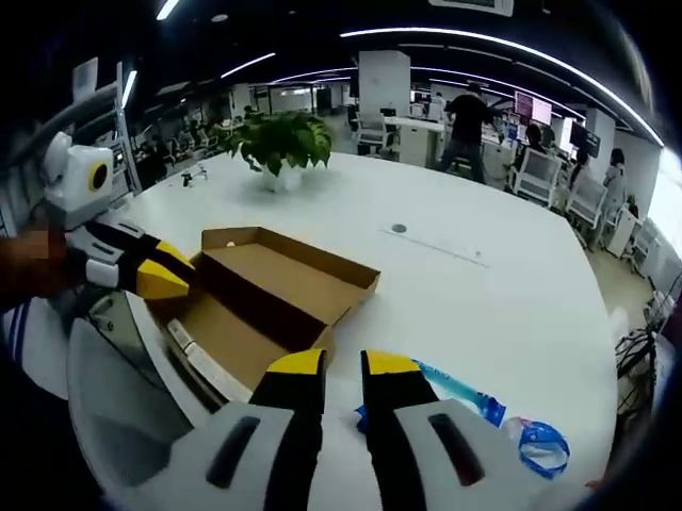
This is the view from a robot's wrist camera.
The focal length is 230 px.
Of the shoe box @ [272, 293] and the point at [498, 181], the camera is farther from the point at [498, 181].
Relative to the camera, the potted plant @ [279, 144] sits at a depth of 25 inches.
How much farther the point at [156, 204] is than the point at [330, 244] from the camera: 13 inches.
From the viewpoint, the point at [302, 87] is farther than the point at [509, 178] by approximately 120 inches.
